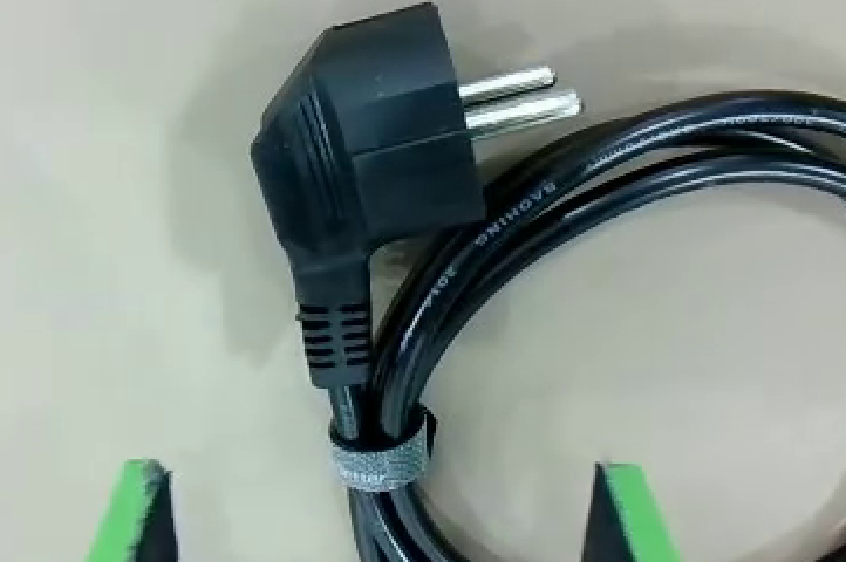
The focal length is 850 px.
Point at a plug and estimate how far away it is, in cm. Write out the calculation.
Position in the image: (364, 160)
Endpoints: (271, 100), (437, 230)
Size in the image = √((437 − 271)² + (230 − 100)²) = 211 px
Real size ≈ 3.3 cm
Distance from the camera = focal length × real size ÷ size in the image = 850 × 3.3 ÷ 211 = 13.3 cm
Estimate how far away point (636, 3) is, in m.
0.140
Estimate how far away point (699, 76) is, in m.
0.144
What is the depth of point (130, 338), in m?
0.180
